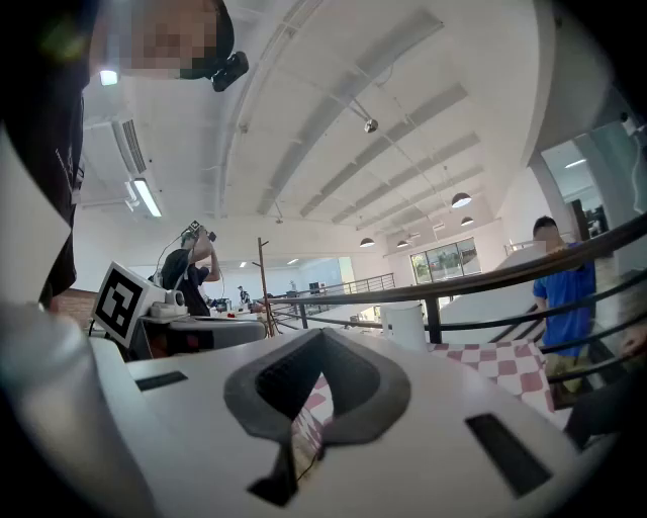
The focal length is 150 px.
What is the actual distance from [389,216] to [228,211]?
18.621ft

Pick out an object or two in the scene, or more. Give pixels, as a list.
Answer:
- kettle (241,306)

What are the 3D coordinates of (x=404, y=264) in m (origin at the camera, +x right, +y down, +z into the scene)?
(3.514, 0.414, 6.247)

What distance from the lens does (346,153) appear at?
3.031 metres

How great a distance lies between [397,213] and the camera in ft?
19.067

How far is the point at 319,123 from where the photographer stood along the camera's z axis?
2127 millimetres

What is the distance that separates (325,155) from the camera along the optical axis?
2.981m

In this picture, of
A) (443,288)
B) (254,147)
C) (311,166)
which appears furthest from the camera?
(311,166)

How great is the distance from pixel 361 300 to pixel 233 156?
2.848m

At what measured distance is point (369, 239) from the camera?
197.78 inches

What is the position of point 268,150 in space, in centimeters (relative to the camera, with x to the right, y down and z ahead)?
(-106.2, -196.9, 242.9)

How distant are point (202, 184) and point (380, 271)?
679.0 centimetres

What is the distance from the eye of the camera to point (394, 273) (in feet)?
21.590

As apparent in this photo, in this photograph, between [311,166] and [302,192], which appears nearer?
[311,166]

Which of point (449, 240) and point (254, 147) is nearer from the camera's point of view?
point (254, 147)

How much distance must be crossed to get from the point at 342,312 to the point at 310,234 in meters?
3.243

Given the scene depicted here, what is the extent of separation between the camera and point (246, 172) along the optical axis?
9.128ft

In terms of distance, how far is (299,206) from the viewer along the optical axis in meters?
4.918
